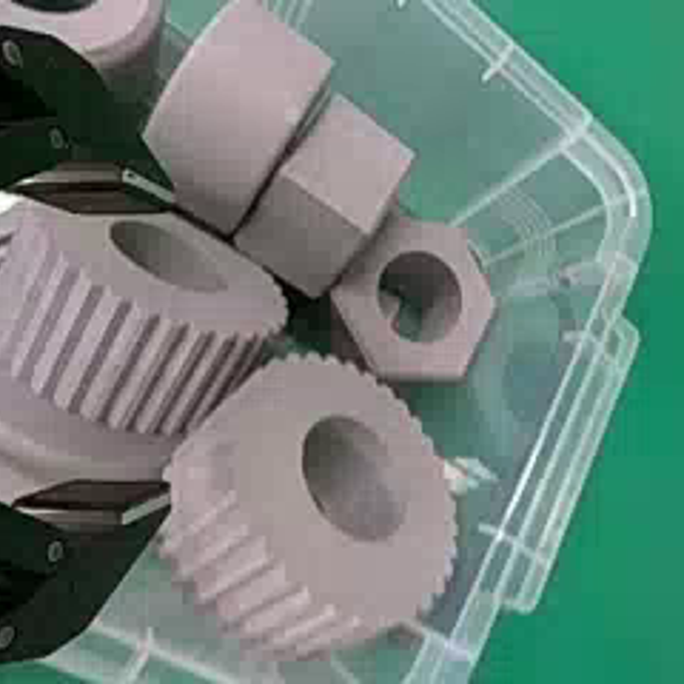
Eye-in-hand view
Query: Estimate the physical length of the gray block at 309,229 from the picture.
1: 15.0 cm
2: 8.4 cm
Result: 2
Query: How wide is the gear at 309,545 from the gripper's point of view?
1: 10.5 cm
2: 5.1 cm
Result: 1
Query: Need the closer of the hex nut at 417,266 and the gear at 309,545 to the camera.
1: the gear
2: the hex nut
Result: 1
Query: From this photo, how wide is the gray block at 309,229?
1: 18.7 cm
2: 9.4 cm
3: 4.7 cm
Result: 3
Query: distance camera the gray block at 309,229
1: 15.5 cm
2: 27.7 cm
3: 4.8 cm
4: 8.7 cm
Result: 2
